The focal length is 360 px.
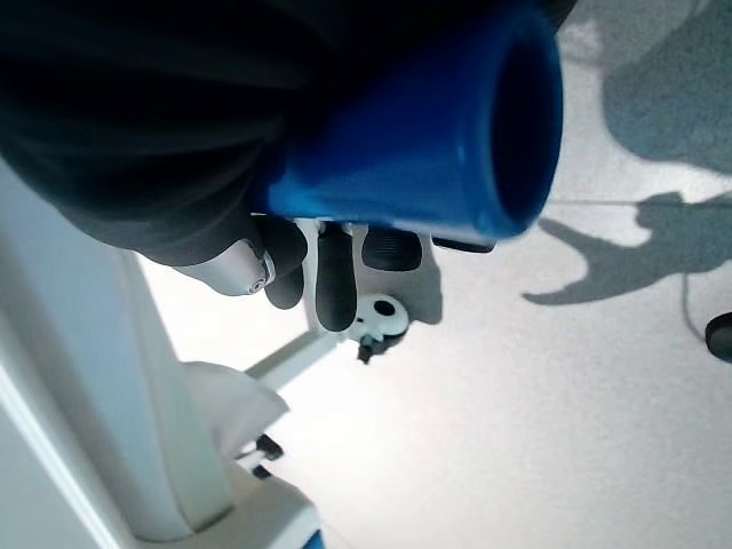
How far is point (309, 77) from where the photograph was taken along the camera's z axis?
0.204 feet

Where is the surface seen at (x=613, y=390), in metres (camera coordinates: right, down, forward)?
(0.371, 0.137, 0.505)

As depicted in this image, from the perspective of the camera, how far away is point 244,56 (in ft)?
0.167

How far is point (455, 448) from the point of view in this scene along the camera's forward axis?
2.415ft

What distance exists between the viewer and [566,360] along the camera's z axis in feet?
1.718

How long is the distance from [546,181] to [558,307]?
50.0 cm

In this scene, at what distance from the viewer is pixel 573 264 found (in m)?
0.476

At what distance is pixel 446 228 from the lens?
7.3cm

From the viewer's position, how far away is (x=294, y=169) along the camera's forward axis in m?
0.085

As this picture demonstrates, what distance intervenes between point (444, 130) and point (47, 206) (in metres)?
0.182

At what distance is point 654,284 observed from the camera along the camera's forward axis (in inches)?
17.15

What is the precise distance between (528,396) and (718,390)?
225 millimetres

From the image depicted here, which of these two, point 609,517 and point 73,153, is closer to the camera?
point 73,153

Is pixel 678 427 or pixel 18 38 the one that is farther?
pixel 678 427

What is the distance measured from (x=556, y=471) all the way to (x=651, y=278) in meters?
0.371

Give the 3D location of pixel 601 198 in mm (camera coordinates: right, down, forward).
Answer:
(309, -115, 443)

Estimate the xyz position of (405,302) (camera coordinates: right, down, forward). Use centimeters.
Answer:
(10.4, 1.8, 65.7)

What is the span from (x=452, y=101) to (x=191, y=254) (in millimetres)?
62

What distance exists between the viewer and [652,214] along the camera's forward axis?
1.372ft

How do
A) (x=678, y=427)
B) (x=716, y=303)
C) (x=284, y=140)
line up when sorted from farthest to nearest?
(x=678, y=427)
(x=716, y=303)
(x=284, y=140)

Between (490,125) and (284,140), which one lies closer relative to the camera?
(490,125)

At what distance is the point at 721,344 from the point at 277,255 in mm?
548

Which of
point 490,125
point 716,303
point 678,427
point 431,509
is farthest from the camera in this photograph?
point 431,509
